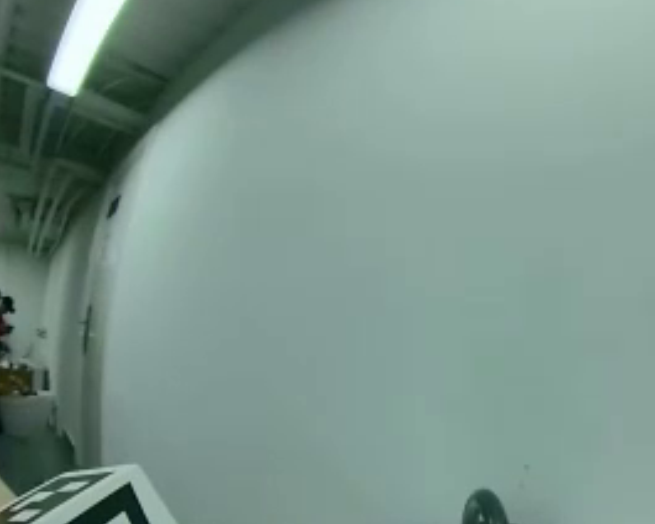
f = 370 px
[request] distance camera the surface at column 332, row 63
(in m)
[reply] 1.007 meters
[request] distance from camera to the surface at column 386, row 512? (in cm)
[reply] 51.6 centimeters
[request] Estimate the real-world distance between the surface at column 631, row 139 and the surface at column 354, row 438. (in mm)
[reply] 633 millimeters
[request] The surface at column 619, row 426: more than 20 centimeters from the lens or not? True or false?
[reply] true
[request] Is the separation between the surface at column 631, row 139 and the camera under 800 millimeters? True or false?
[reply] true
